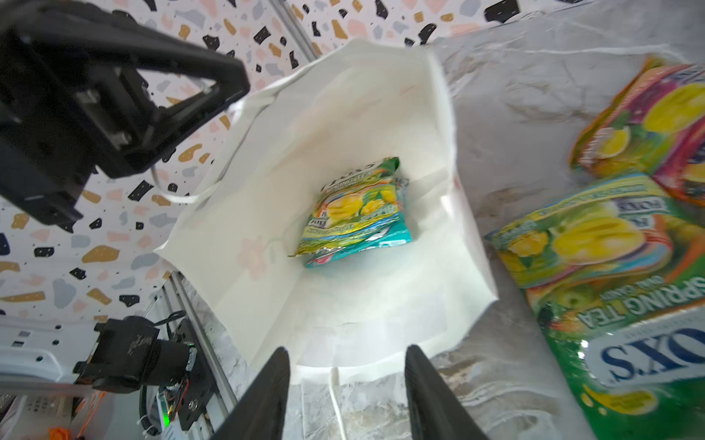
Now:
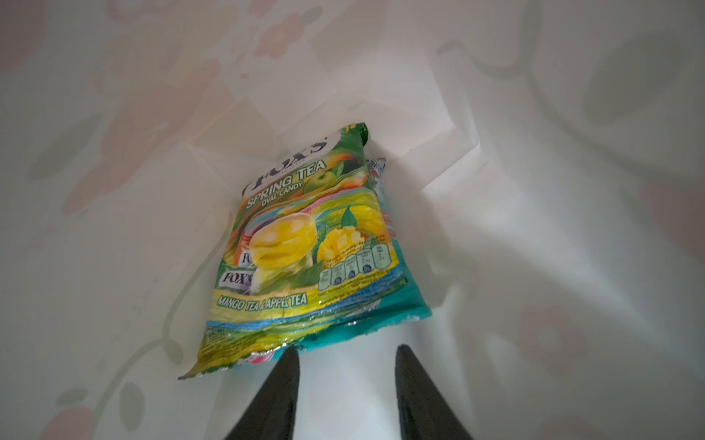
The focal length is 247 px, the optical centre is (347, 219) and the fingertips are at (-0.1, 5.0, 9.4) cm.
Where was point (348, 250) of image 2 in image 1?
[376, 208]
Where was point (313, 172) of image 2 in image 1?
[365, 176]
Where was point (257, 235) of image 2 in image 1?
[331, 203]
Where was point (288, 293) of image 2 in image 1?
[344, 225]
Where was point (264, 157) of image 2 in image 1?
[338, 171]
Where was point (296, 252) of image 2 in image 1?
[350, 210]
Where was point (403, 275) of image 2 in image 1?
[398, 215]
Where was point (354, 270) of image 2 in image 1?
[377, 214]
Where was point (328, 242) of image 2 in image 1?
[367, 206]
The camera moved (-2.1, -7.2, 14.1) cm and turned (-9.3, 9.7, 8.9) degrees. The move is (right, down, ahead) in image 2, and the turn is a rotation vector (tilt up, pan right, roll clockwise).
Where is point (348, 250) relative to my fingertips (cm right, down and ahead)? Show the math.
In image 1: (376, 208)
Lens distortion: small
With the camera's turn undone = (376, 208) rotated by (9.3, -9.7, -8.9) degrees = (329, 166)
Shift in y = 166 - 250 = -84 px
Pixels from centre = 166 - 219 = -53 px
Depth = (focal length * move down - pixels from centre * move ahead) / shift = (247 * (-7.2) - (-53) * 14.1) / (-84) = (-1778.4 - (-747.3)) / (-84) = -1031.1 / (-84) = 12.3 cm
Right of the camera = (x - centre x) * depth / focal length = (348 - 347) * 12.3 / 247 = 0.0 cm
Down from the camera = (y - centre y) * depth / focal length = (250 - 219) * 12.3 / 247 = 1.5 cm
From the fingertips = (right, down, depth) - fingertips = (0.0, 1.5, 12.3) - (-0.1, 5.0, 9.4) = (0.1, -3.5, 2.9) cm
Between the fingers? no
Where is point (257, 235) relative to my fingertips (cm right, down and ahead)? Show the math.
In image 1: (331, 203)
Lens distortion: small
With the camera's turn undone = (331, 203) rotated by (9.3, -9.7, -8.9) degrees = (282, 167)
Shift in y = 167 - 235 = -68 px
Pixels from centre = 167 - 219 = -52 px
Depth = (focal length * move down - pixels from centre * move ahead) / shift = (247 * (-7.2) - (-52) * 14.1) / (-68) = (-1778.4 - (-733.2)) / (-68) = -1045.2 / (-68) = 15.4 cm
Right of the camera = (x - centre x) * depth / focal length = (257 - 347) * 15.4 / 247 = -5.6 cm
Down from the camera = (y - centre y) * depth / focal length = (235 - 219) * 15.4 / 247 = 1.0 cm
From the fingertips = (right, down, depth) - fingertips = (-5.6, 1.0, 15.4) - (-0.1, 5.0, 9.4) = (-5.5, -4.0, 6.0) cm
Between the fingers? no
